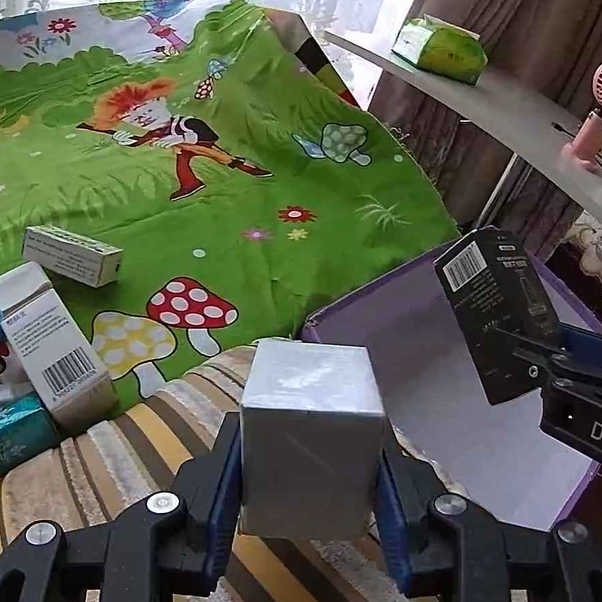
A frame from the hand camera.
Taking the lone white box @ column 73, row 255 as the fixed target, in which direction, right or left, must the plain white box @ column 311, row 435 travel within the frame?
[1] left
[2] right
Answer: [1] left
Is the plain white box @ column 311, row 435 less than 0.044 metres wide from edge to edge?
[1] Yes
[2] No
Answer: [1] Yes
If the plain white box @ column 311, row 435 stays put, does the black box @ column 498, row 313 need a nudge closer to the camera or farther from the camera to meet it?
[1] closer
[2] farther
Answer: [1] closer
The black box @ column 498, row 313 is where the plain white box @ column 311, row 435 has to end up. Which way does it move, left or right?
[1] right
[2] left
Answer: [1] right
